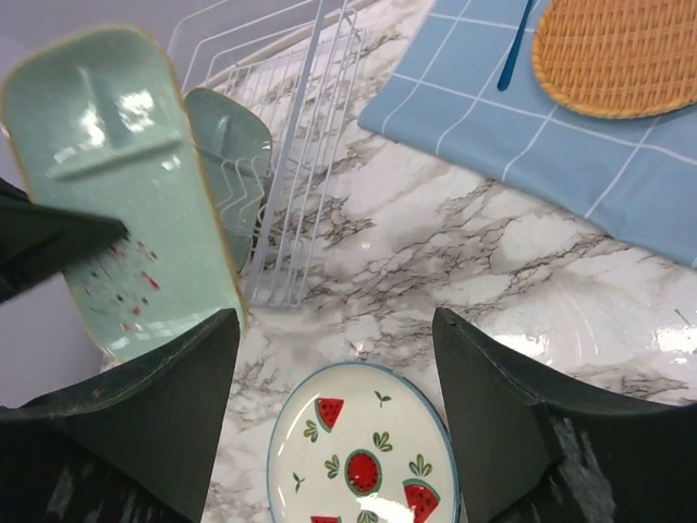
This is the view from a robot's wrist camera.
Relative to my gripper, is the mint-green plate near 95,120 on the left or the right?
Easy: left.
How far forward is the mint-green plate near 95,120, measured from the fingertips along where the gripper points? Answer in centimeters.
About 17.4 cm, forward only.
